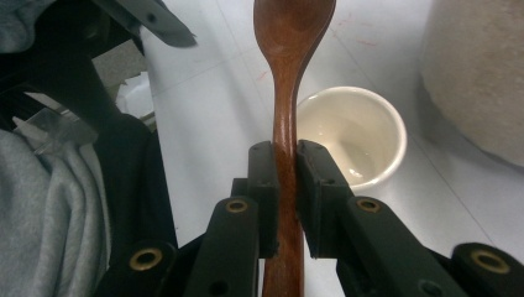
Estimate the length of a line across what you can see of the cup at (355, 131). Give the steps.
Actual span ≈ 6.1 cm
Endpoints: (316, 94), (396, 170)
Apparent span = √((396 − 316)² + (170 − 94)²) = 110 px
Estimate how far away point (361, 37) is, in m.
0.254
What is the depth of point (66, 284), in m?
0.252
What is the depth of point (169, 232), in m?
0.314
